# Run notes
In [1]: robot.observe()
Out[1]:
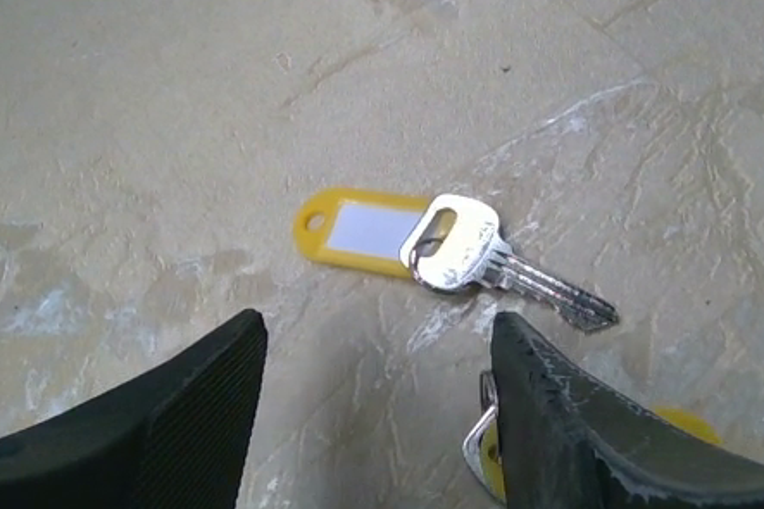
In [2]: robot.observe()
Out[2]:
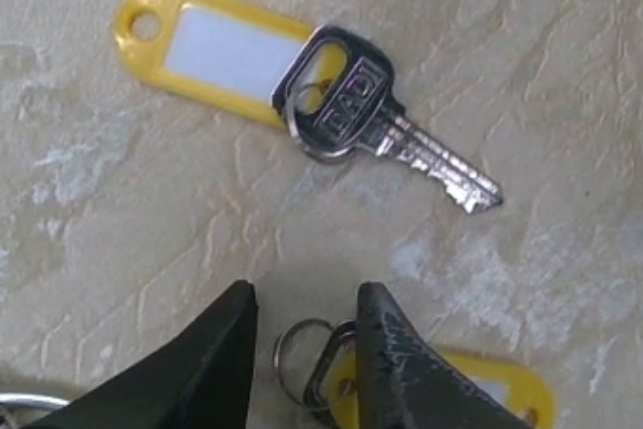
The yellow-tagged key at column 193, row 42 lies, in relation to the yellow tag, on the left side of it in the image.
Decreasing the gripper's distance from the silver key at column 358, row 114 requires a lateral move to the right.
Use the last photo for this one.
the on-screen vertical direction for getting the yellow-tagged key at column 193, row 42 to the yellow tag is down
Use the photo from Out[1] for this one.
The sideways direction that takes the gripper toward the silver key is right.
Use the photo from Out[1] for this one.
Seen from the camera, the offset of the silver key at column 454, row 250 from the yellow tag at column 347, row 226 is 3 centimetres right, 1 centimetre down and 1 centimetre back.
